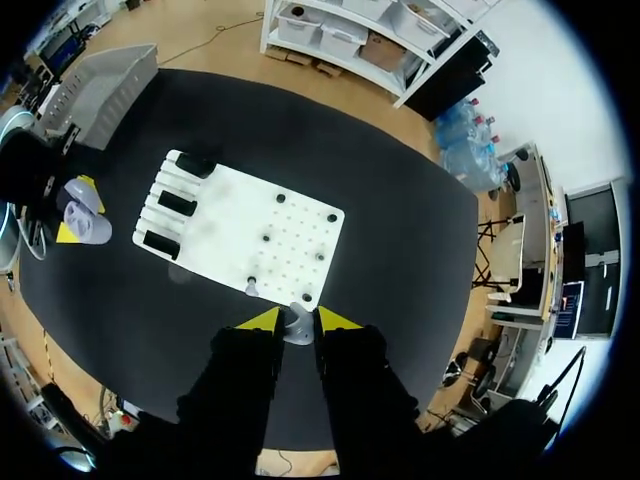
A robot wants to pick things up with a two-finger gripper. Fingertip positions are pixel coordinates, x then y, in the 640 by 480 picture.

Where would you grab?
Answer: [[176, 220], [187, 192]]

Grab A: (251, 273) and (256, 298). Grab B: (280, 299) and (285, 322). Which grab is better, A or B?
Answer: A

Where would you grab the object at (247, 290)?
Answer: [[238, 287], [265, 283]]

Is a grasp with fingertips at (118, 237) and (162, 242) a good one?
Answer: No

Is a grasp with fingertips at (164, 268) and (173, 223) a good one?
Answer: Yes

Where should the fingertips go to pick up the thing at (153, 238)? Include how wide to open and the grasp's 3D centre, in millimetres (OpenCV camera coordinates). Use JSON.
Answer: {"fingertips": [[162, 259], [171, 231]], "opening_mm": 42, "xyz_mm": [-193, 17, 246]}

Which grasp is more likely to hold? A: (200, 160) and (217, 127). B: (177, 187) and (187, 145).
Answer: B

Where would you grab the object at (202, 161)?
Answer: [[190, 183], [206, 155]]

